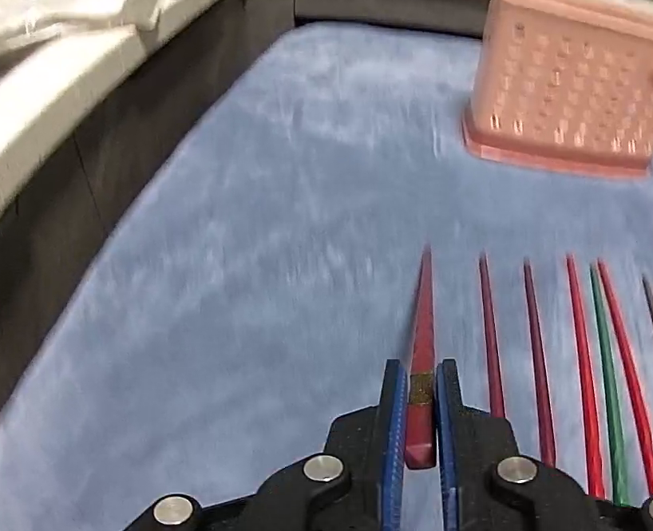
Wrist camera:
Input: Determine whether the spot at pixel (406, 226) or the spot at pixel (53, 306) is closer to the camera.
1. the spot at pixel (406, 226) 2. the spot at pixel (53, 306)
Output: 1
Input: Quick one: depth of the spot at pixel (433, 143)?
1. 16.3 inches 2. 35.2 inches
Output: 1
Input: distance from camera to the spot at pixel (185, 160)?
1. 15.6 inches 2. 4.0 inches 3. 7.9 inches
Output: 1
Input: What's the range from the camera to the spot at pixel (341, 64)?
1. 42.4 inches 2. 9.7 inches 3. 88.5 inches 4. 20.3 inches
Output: 4
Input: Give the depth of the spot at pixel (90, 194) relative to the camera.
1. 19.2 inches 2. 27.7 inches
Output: 1
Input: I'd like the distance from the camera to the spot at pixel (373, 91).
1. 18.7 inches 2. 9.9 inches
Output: 1
